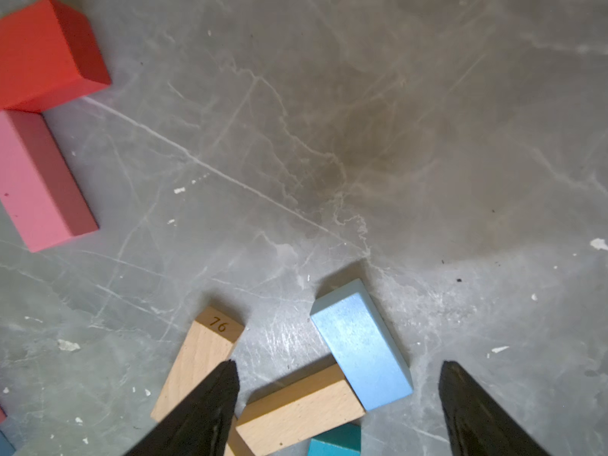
**So how far away from us is the spot at pixel x=452, y=342 in this picture (millimeters)?**
131 mm

**What's nearer the camera in this picture, the spot at pixel x=530, y=211 or the spot at pixel x=146, y=415?**
the spot at pixel x=530, y=211

**Tell me whether the spot at pixel x=592, y=69 is closer to the camera than the spot at pixel x=329, y=407.**
yes

**How far apart are the spot at pixel x=452, y=342 and the spot at pixel x=273, y=65 in real space, point to point (millimeters)?**
159 mm

**If I'm looking through this camera, how far away is the spot at pixel x=273, y=65 (millimeters)?**
121 mm

